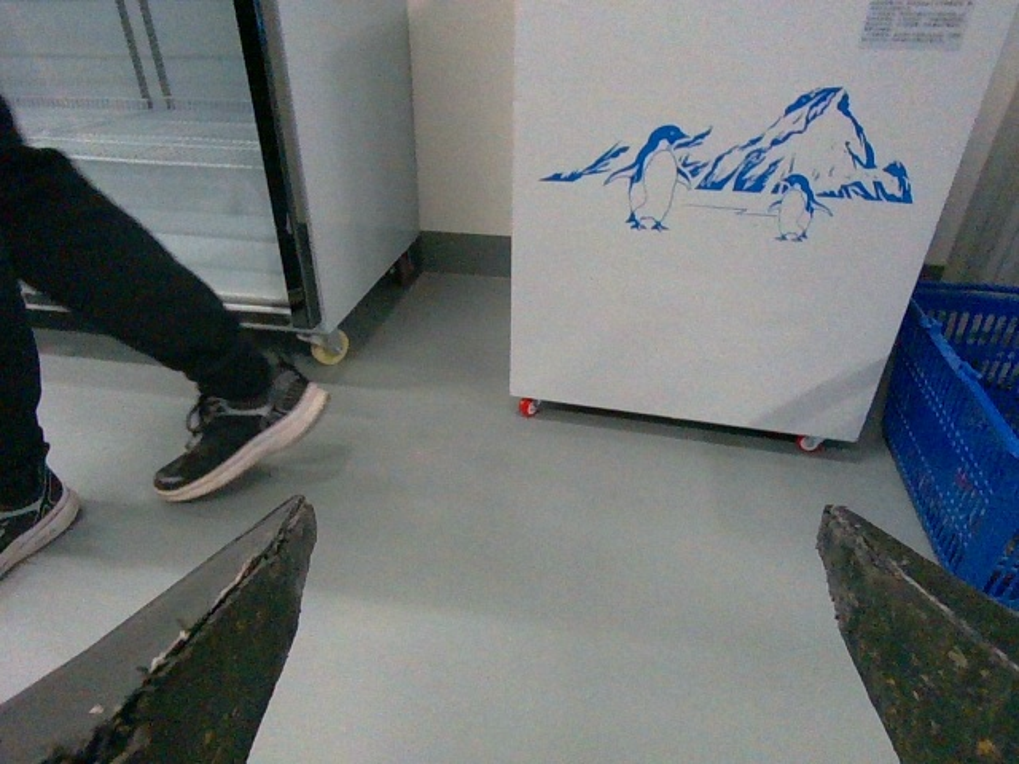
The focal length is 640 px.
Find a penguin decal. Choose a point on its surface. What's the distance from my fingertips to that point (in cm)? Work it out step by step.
Where the fingertips would meet: at (565, 525), depth ~ 10.2 cm
Penguin decal: at (656, 171), depth ~ 77.2 cm
Forward = object depth - fingertip depth = 77.2 - 10.2 = 67.0 cm
Right of the fingertips ~ 17.1 cm
Down from the fingertips ~ -29.0 cm
Straight-line distance = sqrt(forward**2 + right**2 + down**2) = sqrt(67.0**2 + 17.1**2 + (-29.0)**2) = 75.0 cm
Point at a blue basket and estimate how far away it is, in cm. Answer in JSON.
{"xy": [952, 405], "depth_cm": 75.8}
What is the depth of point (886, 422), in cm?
94.9
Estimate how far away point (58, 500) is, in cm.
86.6
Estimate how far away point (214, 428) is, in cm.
89.6
